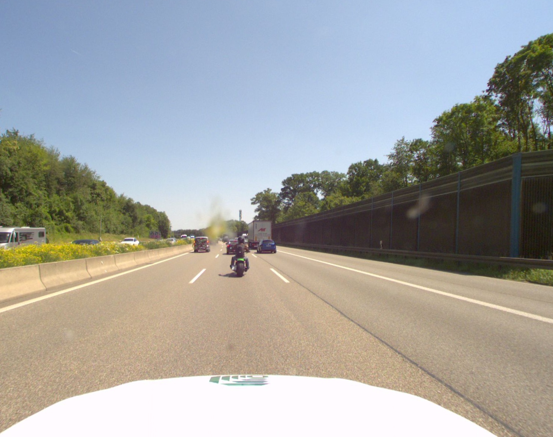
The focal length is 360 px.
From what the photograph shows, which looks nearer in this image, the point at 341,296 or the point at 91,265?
the point at 341,296

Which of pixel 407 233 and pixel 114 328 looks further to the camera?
pixel 407 233

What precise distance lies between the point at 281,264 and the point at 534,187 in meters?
11.8

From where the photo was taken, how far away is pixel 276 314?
7129 mm

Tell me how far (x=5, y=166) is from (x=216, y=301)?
59747 millimetres

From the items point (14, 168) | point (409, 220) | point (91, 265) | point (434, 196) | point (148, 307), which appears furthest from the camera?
point (14, 168)

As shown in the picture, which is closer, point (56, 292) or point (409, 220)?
point (56, 292)

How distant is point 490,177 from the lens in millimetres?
17924

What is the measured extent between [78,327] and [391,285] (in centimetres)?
918

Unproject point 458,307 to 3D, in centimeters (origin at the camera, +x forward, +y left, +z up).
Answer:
(816, -381, -190)

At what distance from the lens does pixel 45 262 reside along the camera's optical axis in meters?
11.3

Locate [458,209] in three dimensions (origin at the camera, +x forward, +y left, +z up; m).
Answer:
(20.23, -9.33, 0.39)

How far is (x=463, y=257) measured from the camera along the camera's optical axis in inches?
681

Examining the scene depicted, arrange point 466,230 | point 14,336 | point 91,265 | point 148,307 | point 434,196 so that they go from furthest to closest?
point 434,196 → point 466,230 → point 91,265 → point 148,307 → point 14,336

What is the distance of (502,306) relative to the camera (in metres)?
8.24

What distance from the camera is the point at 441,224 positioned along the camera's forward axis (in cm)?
2158

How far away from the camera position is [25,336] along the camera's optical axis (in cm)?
526

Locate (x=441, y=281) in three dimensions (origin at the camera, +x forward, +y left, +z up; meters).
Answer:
(12.90, -5.47, -2.13)

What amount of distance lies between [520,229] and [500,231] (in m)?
1.10

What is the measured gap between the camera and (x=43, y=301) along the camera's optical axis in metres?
8.37

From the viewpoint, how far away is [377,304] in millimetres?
8366

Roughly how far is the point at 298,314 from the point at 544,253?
42.0 feet

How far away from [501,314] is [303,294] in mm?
4299
